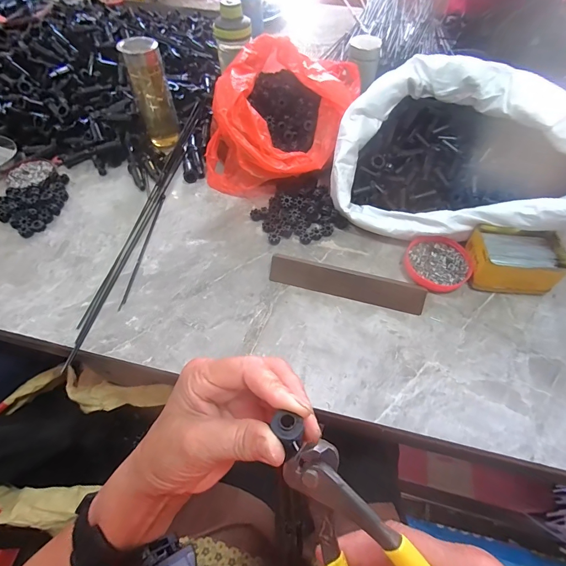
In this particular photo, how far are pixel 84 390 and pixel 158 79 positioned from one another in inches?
22.24

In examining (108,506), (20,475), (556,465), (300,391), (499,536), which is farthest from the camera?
(499,536)

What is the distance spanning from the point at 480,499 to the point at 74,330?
1.17m

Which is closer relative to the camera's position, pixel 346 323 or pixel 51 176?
pixel 346 323

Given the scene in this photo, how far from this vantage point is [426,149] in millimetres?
577

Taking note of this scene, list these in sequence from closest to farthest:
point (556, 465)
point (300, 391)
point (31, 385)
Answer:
1. point (300, 391)
2. point (556, 465)
3. point (31, 385)

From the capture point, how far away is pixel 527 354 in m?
0.44

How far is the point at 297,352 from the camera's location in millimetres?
441

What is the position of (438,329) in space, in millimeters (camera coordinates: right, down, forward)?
(209, 62, 460)

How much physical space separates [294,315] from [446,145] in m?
0.37

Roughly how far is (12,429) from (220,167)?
566mm

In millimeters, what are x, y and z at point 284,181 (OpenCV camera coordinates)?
(2, -180, 611)

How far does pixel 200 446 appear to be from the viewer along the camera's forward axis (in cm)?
20.8

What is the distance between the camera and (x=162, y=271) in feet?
1.69

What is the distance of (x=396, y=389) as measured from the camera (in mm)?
415

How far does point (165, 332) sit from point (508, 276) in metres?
0.47

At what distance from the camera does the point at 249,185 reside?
22.94 inches

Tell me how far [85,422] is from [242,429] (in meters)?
0.55

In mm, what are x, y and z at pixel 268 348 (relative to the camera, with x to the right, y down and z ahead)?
(-19, 85, 444)

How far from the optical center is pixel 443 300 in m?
0.49

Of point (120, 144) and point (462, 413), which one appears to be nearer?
point (462, 413)

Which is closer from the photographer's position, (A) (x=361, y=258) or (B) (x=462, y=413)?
(B) (x=462, y=413)

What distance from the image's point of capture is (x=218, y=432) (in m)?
0.21
